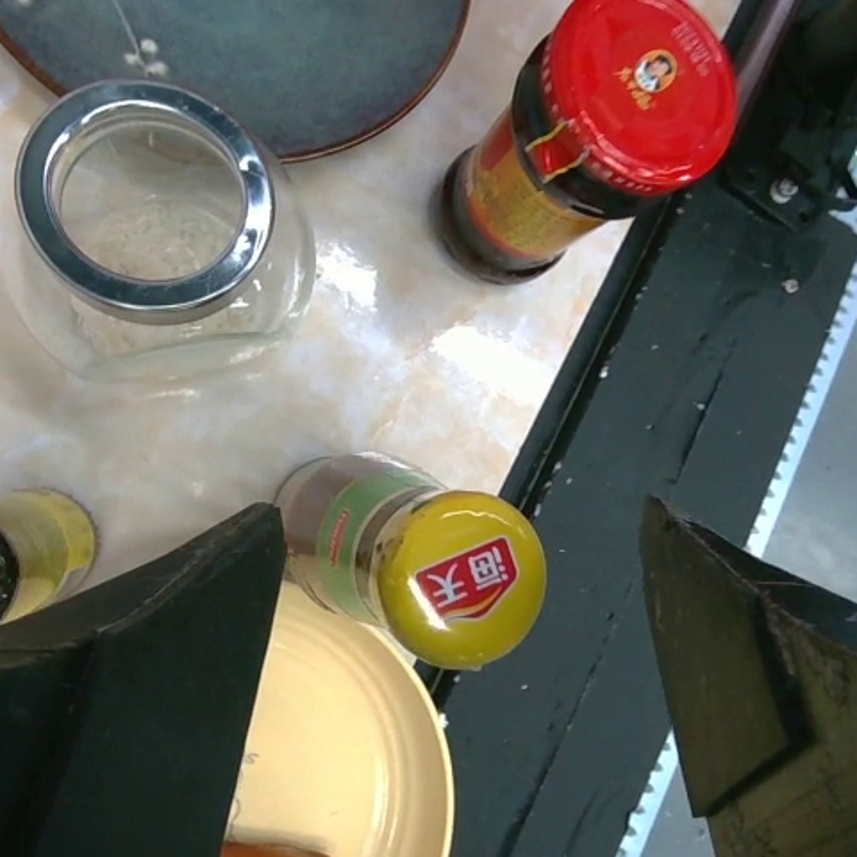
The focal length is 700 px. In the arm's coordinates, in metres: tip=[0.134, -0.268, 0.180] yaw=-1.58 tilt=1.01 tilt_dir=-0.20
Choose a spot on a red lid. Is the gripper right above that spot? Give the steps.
Red lid: at (636, 70)
Spot straight below the gripper: (458, 519)
Offset right in the picture ≈ 0.065 m
Offset up in the picture ≈ 0.134 m
Picture right, in the arm's axes = (cos(yaw), sin(yaw)) = (cos(-1.58), sin(-1.58)) = (-0.009, -1.000)
Picture up, in the arm's axes = (-sin(yaw), cos(yaw)) = (1.000, -0.009)
Move = offset right · picture right + offset up · picture up = 0.065 · (-0.009, -1.000) + 0.134 · (1.000, -0.009) = (0.133, -0.066) m
New position = tip + move = (0.134, -0.268) + (0.133, -0.066) = (0.267, -0.334) m
Distance to move = √(0.133² + (-0.066)²) = 0.148 m
Lined up (within 0.02 m)? 0.148 ≥ 0.02, so no
